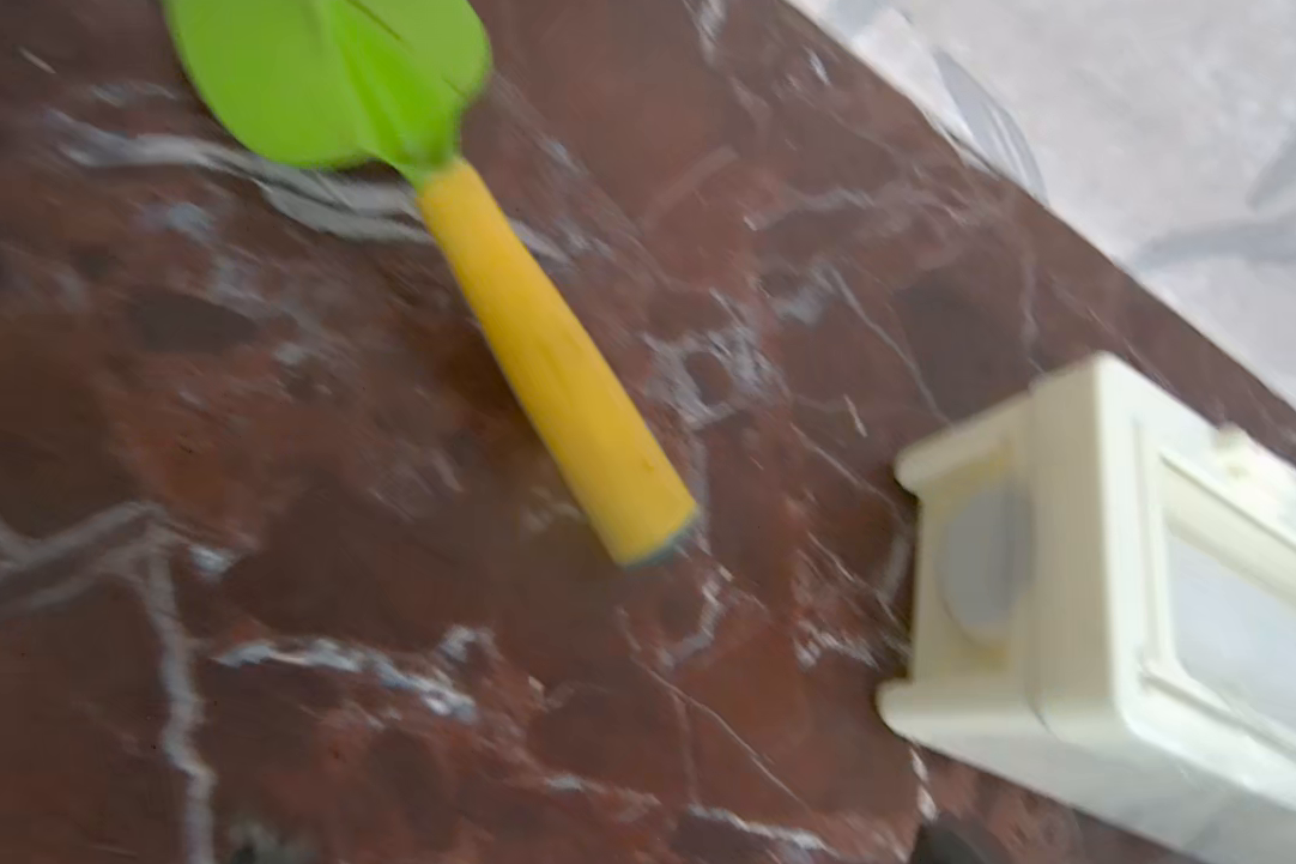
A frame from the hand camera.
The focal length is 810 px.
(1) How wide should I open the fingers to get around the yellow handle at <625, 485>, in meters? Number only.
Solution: 0.022
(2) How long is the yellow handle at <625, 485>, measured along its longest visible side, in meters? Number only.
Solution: 0.101
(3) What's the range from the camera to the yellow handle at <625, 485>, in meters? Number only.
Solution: 0.195
